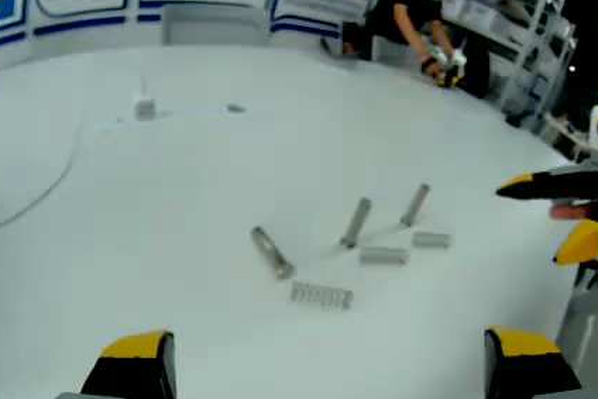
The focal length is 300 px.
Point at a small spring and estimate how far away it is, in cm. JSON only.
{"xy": [322, 295], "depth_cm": 24.5}
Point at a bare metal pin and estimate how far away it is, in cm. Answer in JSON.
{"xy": [284, 269], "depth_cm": 24.7}
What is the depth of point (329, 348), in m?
0.208
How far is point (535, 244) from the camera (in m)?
0.414
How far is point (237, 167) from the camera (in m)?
0.366
